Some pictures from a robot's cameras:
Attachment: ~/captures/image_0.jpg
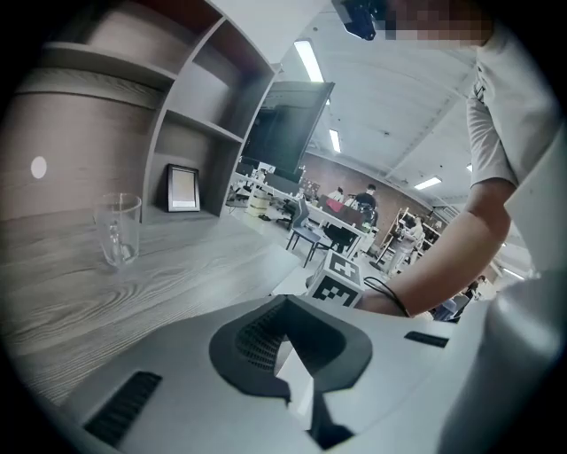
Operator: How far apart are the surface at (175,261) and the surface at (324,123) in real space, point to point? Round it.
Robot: 414 cm
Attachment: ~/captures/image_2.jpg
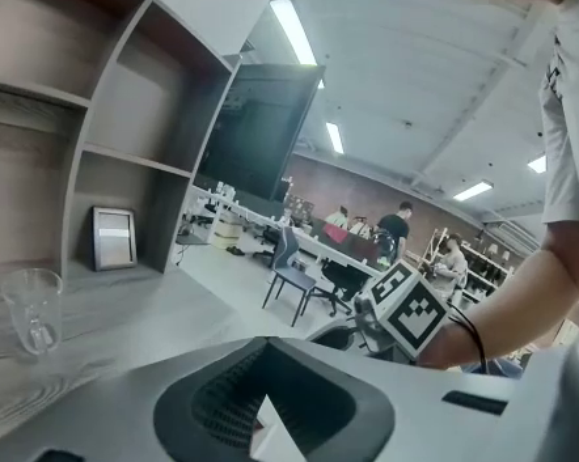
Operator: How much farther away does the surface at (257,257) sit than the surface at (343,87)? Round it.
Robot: 90 cm
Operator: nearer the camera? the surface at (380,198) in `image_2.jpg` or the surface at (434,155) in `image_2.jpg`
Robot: the surface at (434,155) in `image_2.jpg`
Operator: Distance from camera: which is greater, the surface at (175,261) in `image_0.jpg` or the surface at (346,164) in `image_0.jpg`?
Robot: the surface at (346,164) in `image_0.jpg`
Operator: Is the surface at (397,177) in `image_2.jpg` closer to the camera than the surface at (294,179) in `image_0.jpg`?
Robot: nope
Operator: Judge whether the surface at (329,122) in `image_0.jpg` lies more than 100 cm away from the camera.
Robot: yep
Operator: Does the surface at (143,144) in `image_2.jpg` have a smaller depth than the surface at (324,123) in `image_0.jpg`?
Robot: yep
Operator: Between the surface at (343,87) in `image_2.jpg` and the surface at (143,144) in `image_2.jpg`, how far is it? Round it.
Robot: 302 cm
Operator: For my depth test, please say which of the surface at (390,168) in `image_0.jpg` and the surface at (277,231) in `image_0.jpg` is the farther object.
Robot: the surface at (390,168) in `image_0.jpg`
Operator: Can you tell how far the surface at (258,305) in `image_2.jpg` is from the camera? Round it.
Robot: 197 cm
